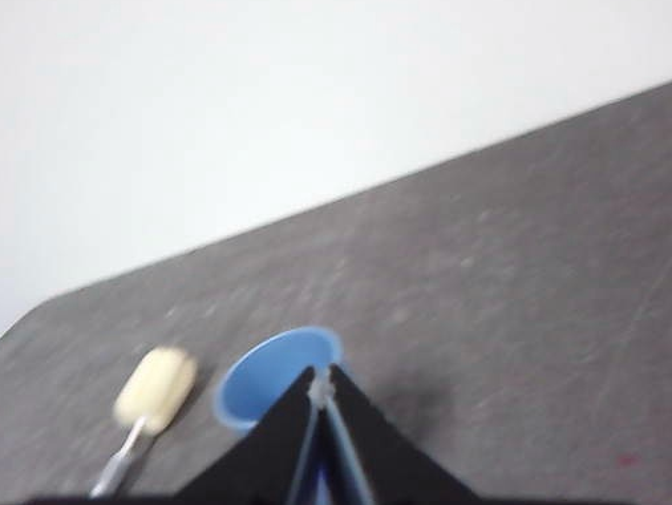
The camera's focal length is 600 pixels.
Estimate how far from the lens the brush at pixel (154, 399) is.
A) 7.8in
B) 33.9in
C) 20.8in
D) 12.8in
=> C) 20.8in
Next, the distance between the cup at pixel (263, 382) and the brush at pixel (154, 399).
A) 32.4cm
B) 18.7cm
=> B) 18.7cm
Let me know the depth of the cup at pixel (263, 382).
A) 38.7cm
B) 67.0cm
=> A) 38.7cm
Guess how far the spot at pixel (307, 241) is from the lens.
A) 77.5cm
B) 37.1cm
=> A) 77.5cm
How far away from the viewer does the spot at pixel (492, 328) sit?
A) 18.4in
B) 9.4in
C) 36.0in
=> A) 18.4in
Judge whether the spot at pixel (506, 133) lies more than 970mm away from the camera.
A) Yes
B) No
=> B) No
